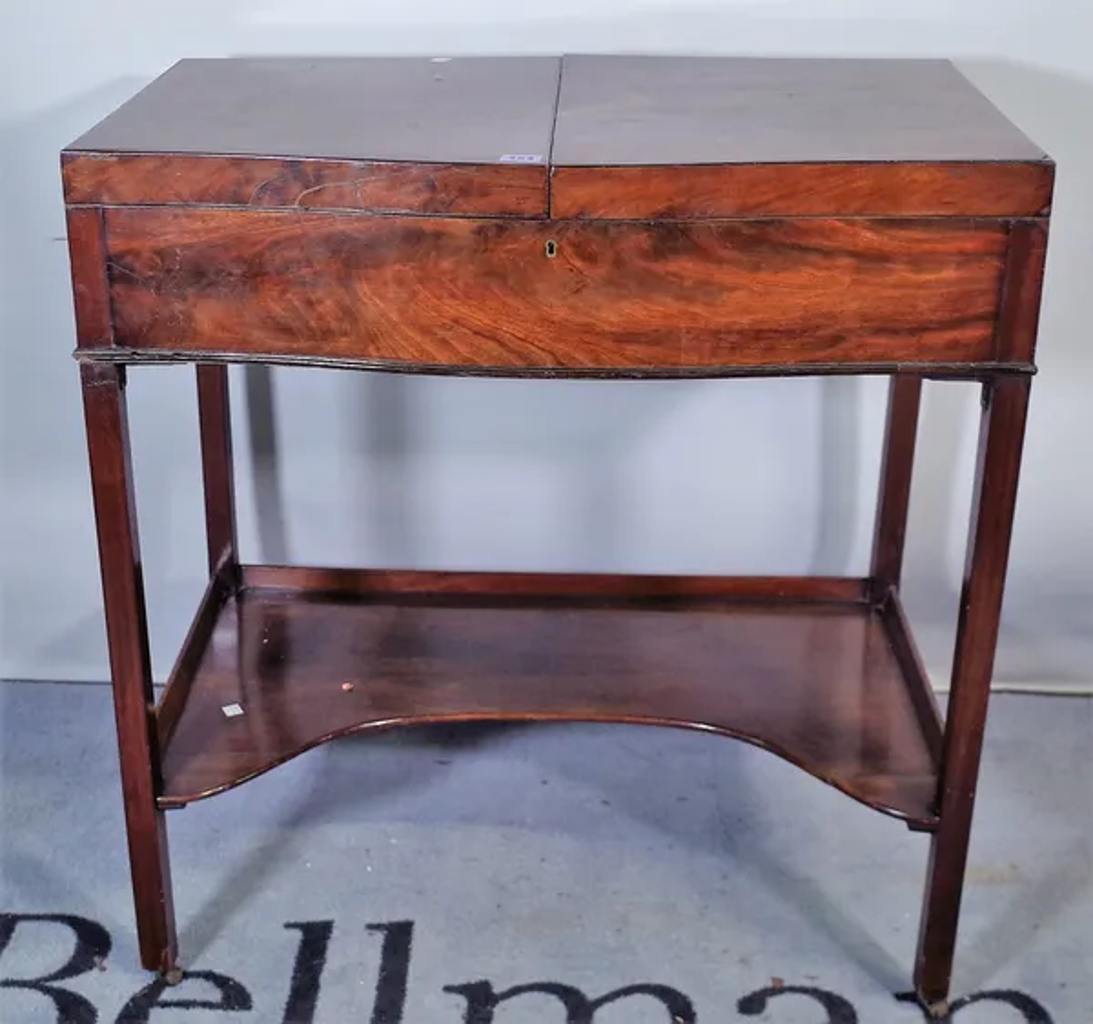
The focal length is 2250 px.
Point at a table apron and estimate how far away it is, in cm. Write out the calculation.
Pixel: (556, 288)
Opposite edges: (112, 281), (1001, 296)
Apparent size = sqrt((1001 - 112)**2 + (296 - 281)**2) = 889 px
Actual size ~ 68.8 cm
Distance = focal length * actual size / apparent size = 2250 * 68.8 / 889 = 174.1 cm
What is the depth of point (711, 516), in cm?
240.2
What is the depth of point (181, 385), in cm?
234.5
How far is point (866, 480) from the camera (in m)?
2.379
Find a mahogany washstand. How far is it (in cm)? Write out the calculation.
Pixel: (558, 290)
Opposite edges: (84, 385), (1024, 399)
Apparent size = sqrt((1024 - 84)**2 + (399 - 385)**2) = 940 px
Actual size ~ 74.1 cm
Distance = focal length * actual size / apparent size = 2250 * 74.1 / 940 = 177.4 cm
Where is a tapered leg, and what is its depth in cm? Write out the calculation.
Pixel: (970, 676)
Opposite edges: (931, 1004), (1013, 376)
Apparent size = sqrt((1013 - 931)**2 + (1004 - 376)**2) = 633 px
Actual size ~ 53.3 cm
Distance = focal length * actual size / apparent size = 2250 * 53.3 / 633 = 189.5 cm
